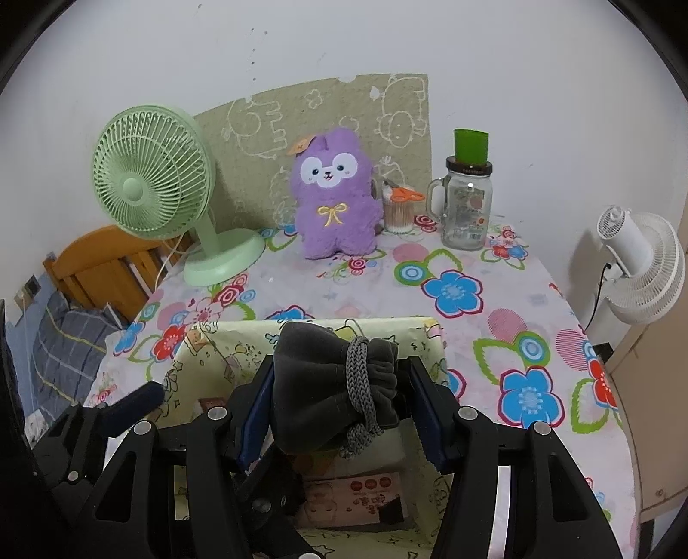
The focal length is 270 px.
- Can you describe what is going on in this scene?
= A black gripper is holding a soft pouch above an open fabric-lined container on a table with a floral cover. Behind it are a fan, a plush toy and a glass jar with a handle, and another fan is off to the right. A wooden chair with some fabric on it is at the left.
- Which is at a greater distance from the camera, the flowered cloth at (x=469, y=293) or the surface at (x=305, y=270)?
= surface at (x=305, y=270)
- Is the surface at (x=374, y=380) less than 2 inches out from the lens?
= no
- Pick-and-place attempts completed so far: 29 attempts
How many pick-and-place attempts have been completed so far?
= So far, 29 attempts have been completed.
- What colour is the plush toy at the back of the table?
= Purple, with a white face
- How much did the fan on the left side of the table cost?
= Can't tell its price from the photo
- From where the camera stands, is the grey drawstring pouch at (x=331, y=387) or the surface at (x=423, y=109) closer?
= grey drawstring pouch at (x=331, y=387)
